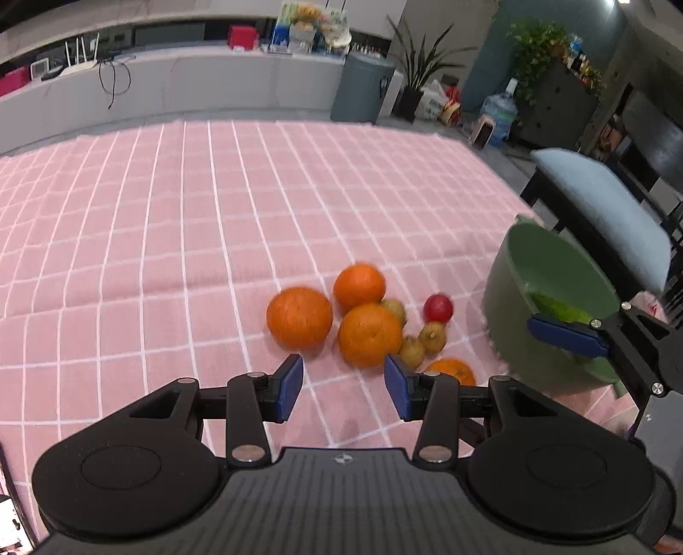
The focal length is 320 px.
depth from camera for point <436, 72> About 1.854 m.
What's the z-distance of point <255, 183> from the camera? About 0.334 m.
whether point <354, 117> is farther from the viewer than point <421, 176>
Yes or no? Yes.
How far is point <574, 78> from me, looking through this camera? About 1.768 m.
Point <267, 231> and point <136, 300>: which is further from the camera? Point <267, 231>.
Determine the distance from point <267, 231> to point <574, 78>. About 3.097 m.
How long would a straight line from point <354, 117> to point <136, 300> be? About 1.509 m.
